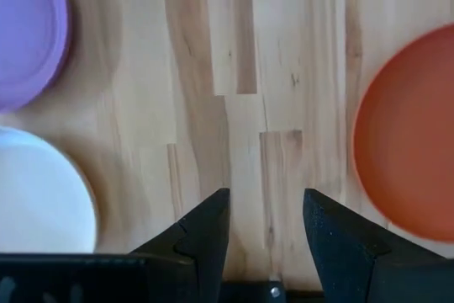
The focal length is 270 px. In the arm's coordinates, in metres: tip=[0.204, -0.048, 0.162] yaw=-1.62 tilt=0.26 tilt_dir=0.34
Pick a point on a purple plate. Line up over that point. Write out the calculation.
Purple plate: at (22, 26)
Going straight down, the gripper lands at: (273, 154)
Error right in the image ≈ -0.262 m
Error up in the image ≈ 0.135 m
Image right, in the arm's axes = (cos(yaw), sin(yaw)) = (cos(-1.62), sin(-1.62)) = (-0.049, -0.999)
Image up, in the arm's axes = (-sin(yaw), cos(yaw)) = (0.999, -0.049)
Move = error right × image right + error up × image up = -0.262 × (-0.049, -0.999) + 0.135 × (0.999, -0.049) = (0.148, 0.255) m
Target = tip + move = (0.204, -0.048) + (0.148, 0.255) = (0.352, 0.207) m
Length of the move = √(0.148² + 0.255²) = 0.295 m
Lined up already (within 0.02 m)? 0.295 ≥ 0.02, so no
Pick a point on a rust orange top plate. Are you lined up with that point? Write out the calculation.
Rust orange top plate: at (433, 138)
Going straight down, the gripper lands at: (273, 154)
Error right in the image ≈ 0.154 m
Error up in the image ≈ 0.017 m
Image right, in the arm's axes = (cos(yaw), sin(yaw)) = (cos(-1.62), sin(-1.62)) = (-0.049, -0.999)
Image up, in the arm's axes = (-sin(yaw), cos(yaw)) = (0.999, -0.049)
Move = error right × image right + error up × image up = 0.154 × (-0.049, -0.999) + 0.017 × (0.999, -0.049) = (0.009, -0.155) m
Target = tip + move = (0.204, -0.048) + (0.009, -0.155) = (0.213, -0.203) m
Length of the move = √(0.009² + (-0.155)²) = 0.155 m
Lined up (within 0.02 m)? 0.155 ≥ 0.02, so no
